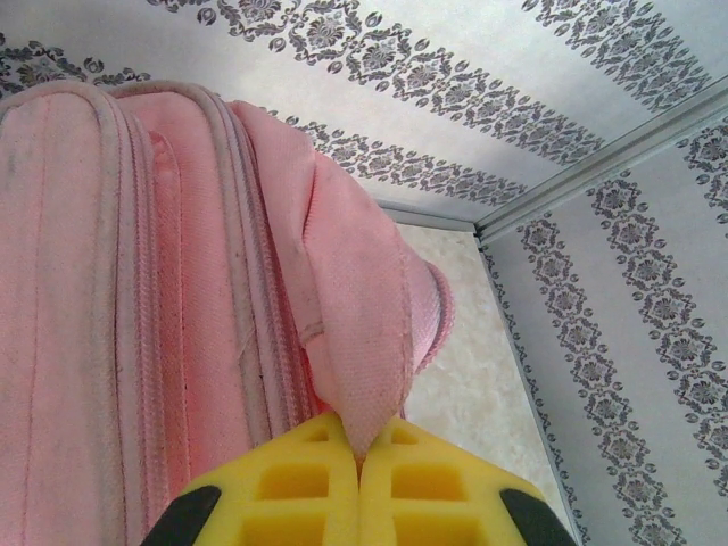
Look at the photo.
Q1. Work out how far the point at (451, 223) is from the camera's viewpoint. Measure in mm. Leave out the unit.
A1. 771

Q2. Checking: how far is the pink fabric strap at (364, 330) from my camera right now, in mm? Leave out the unit.
A2. 82

Q3. What distance is there between the point at (702, 263) and the pink fabric strap at (364, 330), in mm? Leave out the unit.
A3. 699

Q4. The point at (74, 188) is how far from the camera, in mm? Leave out the unit.
A4. 117

Q5. Please tell me the depth of the point at (702, 263) as seen from the camera. Measure in mm. Leave out the unit.
A5. 600

Q6. At what distance from the camera does the point at (380, 403) appear, in mm? Leave out the unit.
A6. 76

Q7. How far back from the lens is the point at (320, 127), in mm? Leave out the unit.
A7. 478

